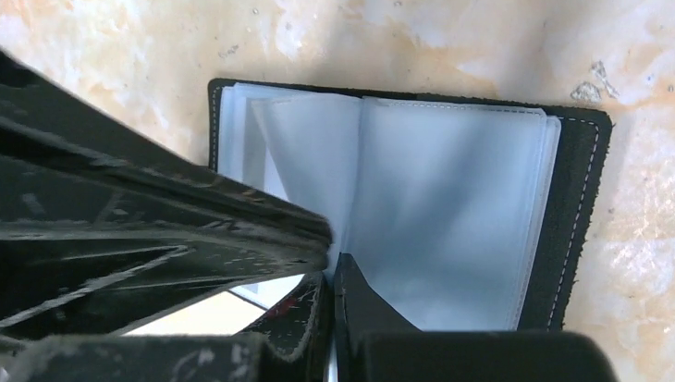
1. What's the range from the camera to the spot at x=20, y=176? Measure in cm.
approx. 7.2 centimetres
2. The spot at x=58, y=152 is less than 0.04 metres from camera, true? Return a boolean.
false
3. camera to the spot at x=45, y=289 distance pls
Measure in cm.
approx. 9.3 centimetres
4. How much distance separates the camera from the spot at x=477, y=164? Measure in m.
approx. 0.133 metres
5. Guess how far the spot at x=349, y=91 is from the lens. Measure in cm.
approx. 15.5 centimetres
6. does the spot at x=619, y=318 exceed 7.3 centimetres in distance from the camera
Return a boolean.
true
